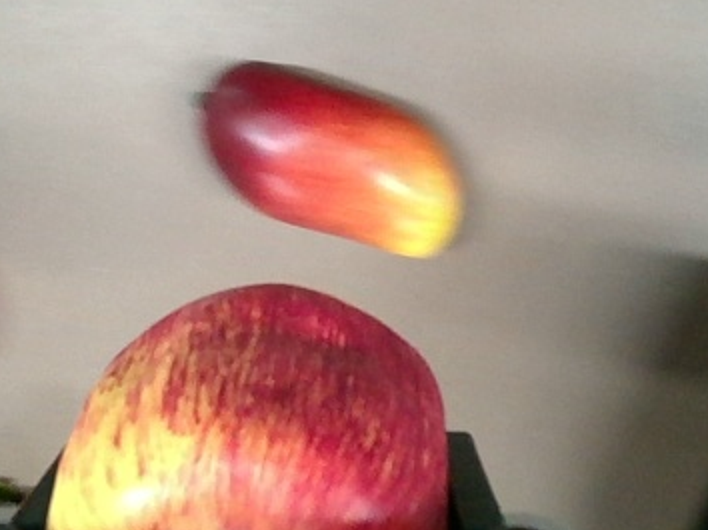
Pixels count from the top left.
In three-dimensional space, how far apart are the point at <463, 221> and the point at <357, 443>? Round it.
26 centimetres
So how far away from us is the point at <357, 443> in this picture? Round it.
Somewhere near 12 centimetres.
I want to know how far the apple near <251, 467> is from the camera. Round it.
That's 11 centimetres.
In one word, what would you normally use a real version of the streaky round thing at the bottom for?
Eating
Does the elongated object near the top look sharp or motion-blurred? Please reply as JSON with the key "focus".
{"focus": "motion-blurred"}
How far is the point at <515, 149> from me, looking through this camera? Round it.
Roughly 36 centimetres from the viewpoint.
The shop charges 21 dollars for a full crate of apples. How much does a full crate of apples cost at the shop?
21 dollars
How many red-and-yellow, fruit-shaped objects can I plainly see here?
There are two of them.
